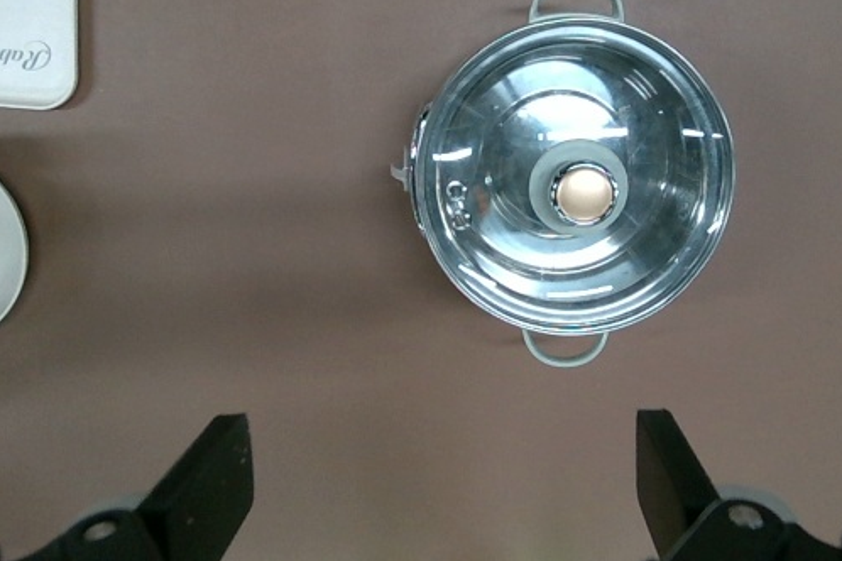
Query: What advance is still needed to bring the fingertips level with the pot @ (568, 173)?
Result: Around 28.9cm forward.
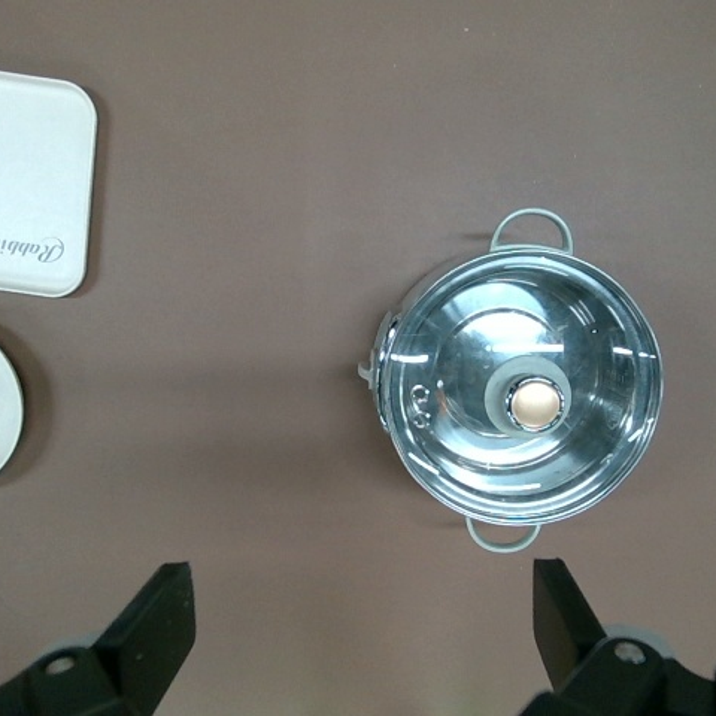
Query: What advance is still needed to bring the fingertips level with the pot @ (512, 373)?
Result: Around 30.1cm forward.
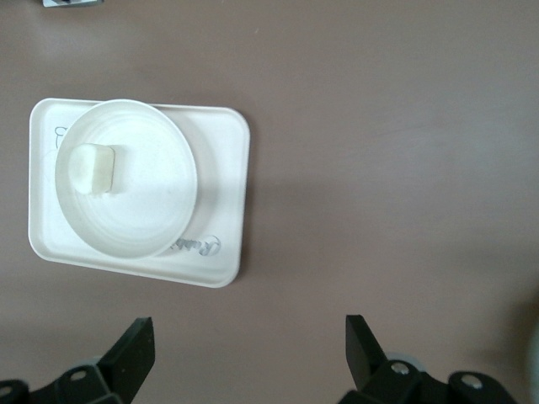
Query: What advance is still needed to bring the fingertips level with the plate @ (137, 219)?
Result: Around 26.1cm forward.
